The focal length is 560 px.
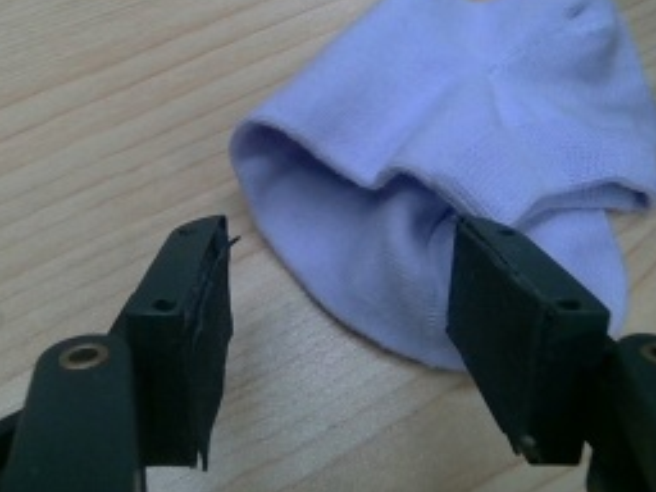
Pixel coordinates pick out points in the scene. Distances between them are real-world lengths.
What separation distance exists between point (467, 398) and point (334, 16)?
115mm

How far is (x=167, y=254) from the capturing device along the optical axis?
0.277 feet

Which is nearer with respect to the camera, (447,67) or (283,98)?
(283,98)

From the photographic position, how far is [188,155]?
0.144 meters

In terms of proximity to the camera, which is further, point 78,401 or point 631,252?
point 631,252

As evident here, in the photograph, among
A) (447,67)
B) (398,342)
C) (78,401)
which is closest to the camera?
(78,401)

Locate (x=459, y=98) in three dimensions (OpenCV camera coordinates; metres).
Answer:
(0.030, -0.034, 0.130)

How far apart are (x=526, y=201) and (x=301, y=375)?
6.0cm

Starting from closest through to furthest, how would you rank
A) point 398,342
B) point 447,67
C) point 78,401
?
point 78,401 < point 398,342 < point 447,67

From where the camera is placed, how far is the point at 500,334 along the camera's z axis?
0.267ft

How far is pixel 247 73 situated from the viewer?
15.7 cm

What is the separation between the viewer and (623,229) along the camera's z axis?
141 millimetres

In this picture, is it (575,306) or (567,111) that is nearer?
(575,306)

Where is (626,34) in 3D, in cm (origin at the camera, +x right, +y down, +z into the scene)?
(8.4, -6.0, 16.1)

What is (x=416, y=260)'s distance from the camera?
0.120 meters

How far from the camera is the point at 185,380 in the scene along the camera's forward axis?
0.237 ft

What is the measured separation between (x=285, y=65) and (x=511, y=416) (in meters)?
0.115

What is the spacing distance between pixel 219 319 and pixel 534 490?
7.3cm

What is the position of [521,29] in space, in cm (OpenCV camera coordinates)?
(5.2, -5.9, 15.3)

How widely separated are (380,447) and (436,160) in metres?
0.060

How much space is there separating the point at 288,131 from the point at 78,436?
78 millimetres

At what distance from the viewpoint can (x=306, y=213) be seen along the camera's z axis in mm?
130

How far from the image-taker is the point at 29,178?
139 millimetres
